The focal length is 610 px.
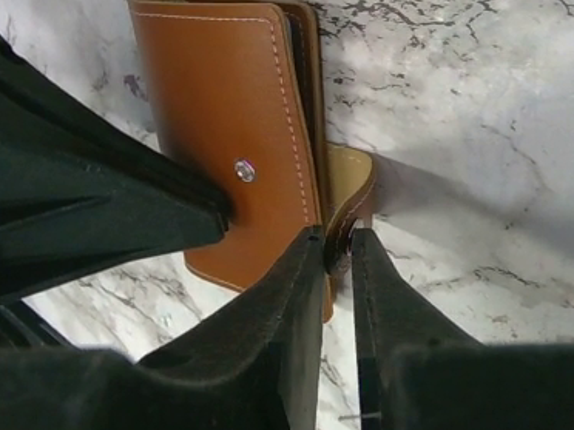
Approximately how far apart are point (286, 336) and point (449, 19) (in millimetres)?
91

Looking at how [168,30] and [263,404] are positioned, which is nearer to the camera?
[263,404]

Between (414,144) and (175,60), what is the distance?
3.16 inches

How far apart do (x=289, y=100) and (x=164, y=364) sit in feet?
0.344

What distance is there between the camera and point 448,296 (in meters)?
0.176

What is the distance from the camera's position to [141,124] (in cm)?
25.6

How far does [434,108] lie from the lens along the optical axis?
0.153 metres

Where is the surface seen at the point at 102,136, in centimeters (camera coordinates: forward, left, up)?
(18.8, 5.5, 2.4)

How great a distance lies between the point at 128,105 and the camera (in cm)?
25.7

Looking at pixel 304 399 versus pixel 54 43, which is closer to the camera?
pixel 304 399

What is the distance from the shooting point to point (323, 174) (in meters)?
0.183

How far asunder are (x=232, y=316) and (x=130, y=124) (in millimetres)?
186

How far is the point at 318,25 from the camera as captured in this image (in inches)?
6.65

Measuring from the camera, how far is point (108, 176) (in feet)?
0.596

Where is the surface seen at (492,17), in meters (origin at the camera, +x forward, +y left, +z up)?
(0.132, -0.047, 0.045)

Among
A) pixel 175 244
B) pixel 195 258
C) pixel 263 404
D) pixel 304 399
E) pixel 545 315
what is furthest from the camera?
pixel 195 258

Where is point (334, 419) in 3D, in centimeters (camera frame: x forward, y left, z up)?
(24.5, -1.9, -8.1)

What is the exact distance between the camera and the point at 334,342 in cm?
22.5

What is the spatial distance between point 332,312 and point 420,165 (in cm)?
6.9

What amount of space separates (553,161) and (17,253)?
15.9 centimetres

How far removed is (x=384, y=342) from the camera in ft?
0.260

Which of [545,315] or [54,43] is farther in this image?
[54,43]

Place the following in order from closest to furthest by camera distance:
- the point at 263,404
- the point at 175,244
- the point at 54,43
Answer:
the point at 263,404 < the point at 175,244 < the point at 54,43
